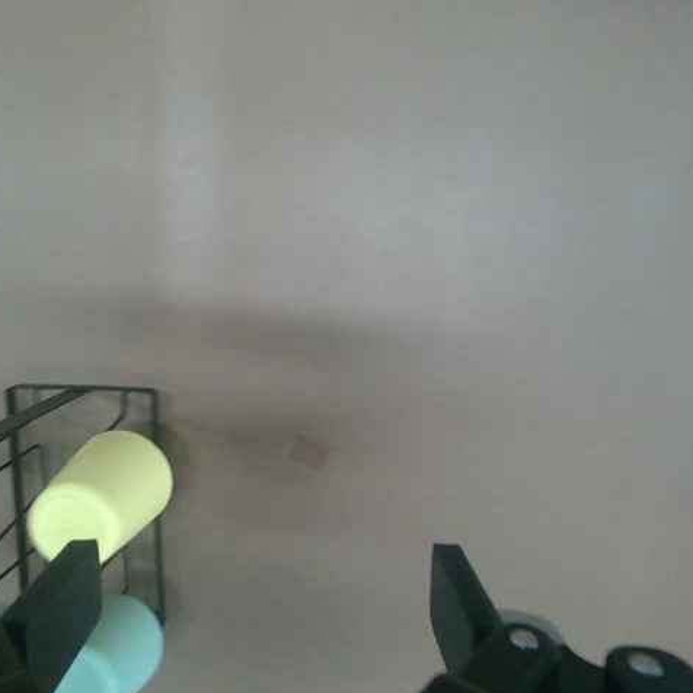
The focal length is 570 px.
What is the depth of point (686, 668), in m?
0.096
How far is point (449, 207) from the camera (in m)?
0.443
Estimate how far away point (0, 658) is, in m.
0.101
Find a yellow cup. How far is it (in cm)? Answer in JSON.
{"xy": [112, 488], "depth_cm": 36.3}
